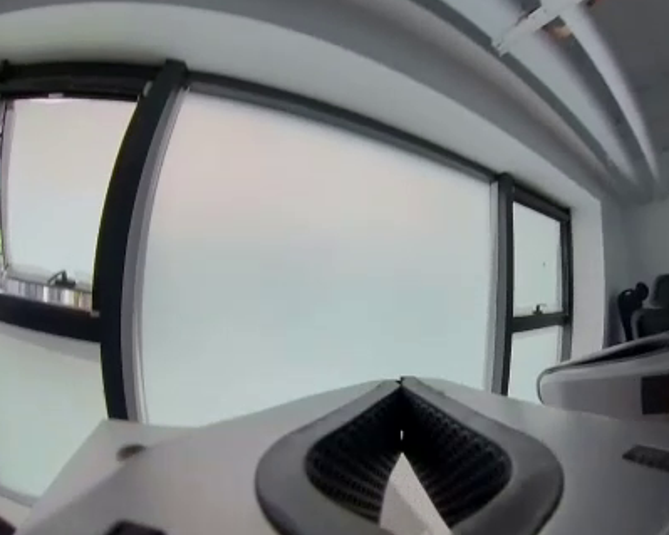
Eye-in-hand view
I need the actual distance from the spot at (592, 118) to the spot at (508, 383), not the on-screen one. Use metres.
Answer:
Approximately 1.596 metres.
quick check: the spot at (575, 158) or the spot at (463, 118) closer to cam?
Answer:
The spot at (463, 118), by the look of it.
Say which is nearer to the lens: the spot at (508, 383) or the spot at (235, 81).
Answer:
The spot at (235, 81) is closer.
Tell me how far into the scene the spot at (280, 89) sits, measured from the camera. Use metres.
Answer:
It's roughly 0.859 metres from the lens.
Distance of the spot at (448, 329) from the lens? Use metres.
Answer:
About 1.122 metres from the camera.
